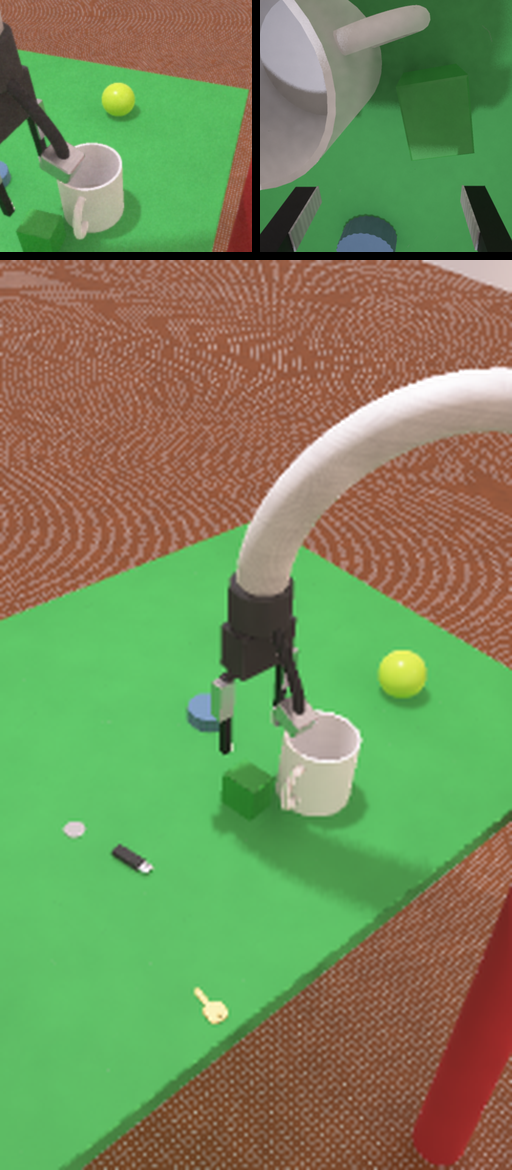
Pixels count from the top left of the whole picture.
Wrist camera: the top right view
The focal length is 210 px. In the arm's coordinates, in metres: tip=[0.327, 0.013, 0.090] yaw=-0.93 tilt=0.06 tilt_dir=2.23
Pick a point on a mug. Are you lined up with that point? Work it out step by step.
Mug: at (297, 78)
Spot straight below the gripper: (403, 130)
Error right in the image: about -0.080 m
Error up in the image: about 0.042 m
Image right, in the arm's axes = (cos(yaw), sin(yaw)) = (cos(-0.93), sin(-0.93)) = (0.598, -0.802)
Image up, in the arm's axes = (-sin(yaw), cos(yaw)) = (0.802, 0.598)
Move = error right * image right + error up * image up = -0.080 * (0.598, -0.802) + 0.042 * (0.802, 0.598) = (-0.014, 0.089) m
Goal = tip + move = (0.327, 0.013) + (-0.014, 0.089) = (0.313, 0.102) m
Distance to move = sqrt((-0.014)^2 + 0.089^2) = 0.090 m
Lined up (within 0.02 m)? 0.090 >= 0.02, so no
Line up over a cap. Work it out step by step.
Cap: at (367, 236)
Spot straight below the gripper: (403, 130)
Error right in the image: about -0.033 m
Error up in the image: about -0.100 m
Image right, in the arm's axes = (cos(yaw), sin(yaw)) = (cos(-0.93), sin(-0.93)) = (0.598, -0.802)
Image up, in the arm's axes = (-sin(yaw), cos(yaw)) = (0.802, 0.598)
Move = error right * image right + error up * image up = -0.033 * (0.598, -0.802) + (-0.100) * (0.802, 0.598) = (-0.100, -0.033) m
Goal = tip + move = (0.327, 0.013) + (-0.100, -0.033) = (0.227, -0.020) m
Distance to move = sqrt((-0.100)^2 + (-0.033)^2) = 0.105 m
Lined up before moving (within 0.02 m)? 0.105 >= 0.02, so no
